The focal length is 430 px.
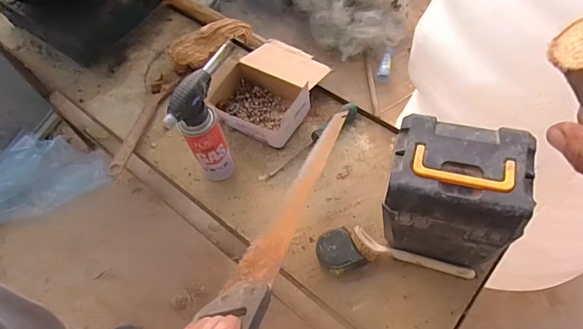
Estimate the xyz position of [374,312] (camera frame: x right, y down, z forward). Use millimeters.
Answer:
(131, 234, 679)

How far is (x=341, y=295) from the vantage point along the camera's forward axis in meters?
0.696

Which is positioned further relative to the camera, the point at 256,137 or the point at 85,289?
the point at 85,289

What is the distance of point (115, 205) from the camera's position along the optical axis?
1673 millimetres

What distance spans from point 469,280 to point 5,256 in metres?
1.569

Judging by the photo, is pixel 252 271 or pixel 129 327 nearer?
pixel 252 271

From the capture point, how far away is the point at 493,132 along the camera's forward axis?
570mm

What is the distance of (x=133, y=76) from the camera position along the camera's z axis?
1.001 meters

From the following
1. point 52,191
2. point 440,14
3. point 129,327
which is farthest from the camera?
point 52,191

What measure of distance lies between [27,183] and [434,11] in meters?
1.605

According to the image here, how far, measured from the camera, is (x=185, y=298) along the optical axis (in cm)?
143.2

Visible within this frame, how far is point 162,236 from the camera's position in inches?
62.75

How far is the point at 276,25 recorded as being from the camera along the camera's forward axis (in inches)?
90.43

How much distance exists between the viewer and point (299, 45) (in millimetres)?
2261

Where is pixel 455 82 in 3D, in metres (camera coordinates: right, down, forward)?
(0.290, -0.145, 0.758)

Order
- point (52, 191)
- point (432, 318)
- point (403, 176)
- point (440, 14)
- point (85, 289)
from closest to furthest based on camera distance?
point (403, 176), point (432, 318), point (440, 14), point (85, 289), point (52, 191)

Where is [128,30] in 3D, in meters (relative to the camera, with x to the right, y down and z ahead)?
(-0.410, -0.336, 1.076)

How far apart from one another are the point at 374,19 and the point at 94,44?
1.311 meters

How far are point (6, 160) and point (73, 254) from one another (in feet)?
1.606

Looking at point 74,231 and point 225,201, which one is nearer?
point 225,201

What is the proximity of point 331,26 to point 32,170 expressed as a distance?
4.412ft

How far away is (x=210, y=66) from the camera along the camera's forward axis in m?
0.683

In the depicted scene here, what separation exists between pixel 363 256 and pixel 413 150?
0.221 meters
